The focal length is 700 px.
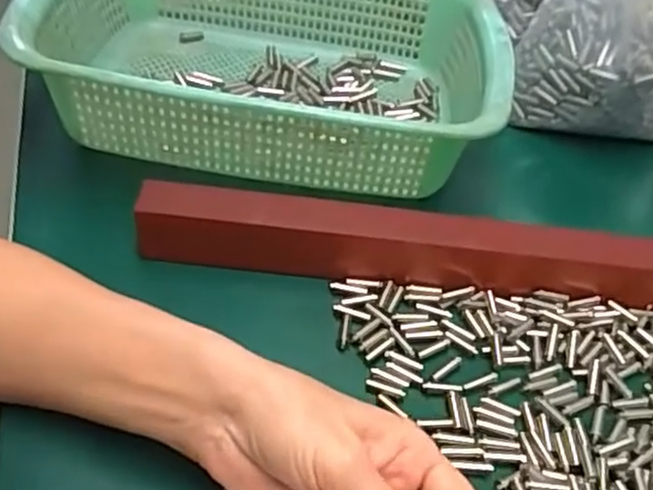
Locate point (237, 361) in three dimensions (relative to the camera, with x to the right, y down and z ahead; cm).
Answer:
(-3.6, 4.8, 28.4)

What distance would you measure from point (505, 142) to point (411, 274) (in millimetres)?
187

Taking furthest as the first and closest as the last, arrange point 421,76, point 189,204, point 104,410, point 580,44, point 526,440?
point 421,76 → point 580,44 → point 189,204 → point 526,440 → point 104,410

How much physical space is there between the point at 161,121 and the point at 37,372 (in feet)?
0.548

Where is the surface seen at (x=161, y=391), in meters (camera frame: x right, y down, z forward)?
(-0.067, 0.060, 0.288)

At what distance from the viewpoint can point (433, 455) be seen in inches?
10.86

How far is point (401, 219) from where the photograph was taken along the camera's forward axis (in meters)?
0.387

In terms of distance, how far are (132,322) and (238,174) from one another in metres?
0.156

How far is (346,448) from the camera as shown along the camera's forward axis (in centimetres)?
25.1

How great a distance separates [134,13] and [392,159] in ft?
0.861

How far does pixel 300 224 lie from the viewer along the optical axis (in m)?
0.382

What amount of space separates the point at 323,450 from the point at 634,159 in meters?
0.390

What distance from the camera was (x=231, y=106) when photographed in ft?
1.278

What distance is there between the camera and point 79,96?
40.2 cm

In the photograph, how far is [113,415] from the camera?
300 mm

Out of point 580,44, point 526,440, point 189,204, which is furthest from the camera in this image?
point 580,44

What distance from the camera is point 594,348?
38.0cm

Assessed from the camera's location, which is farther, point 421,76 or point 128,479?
point 421,76

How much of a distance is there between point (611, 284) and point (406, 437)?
190mm

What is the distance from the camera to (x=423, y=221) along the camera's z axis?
38.8cm

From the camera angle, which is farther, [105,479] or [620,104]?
[620,104]

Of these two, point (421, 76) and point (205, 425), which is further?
point (421, 76)

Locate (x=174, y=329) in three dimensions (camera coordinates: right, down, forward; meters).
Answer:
(-0.064, 0.036, 0.299)
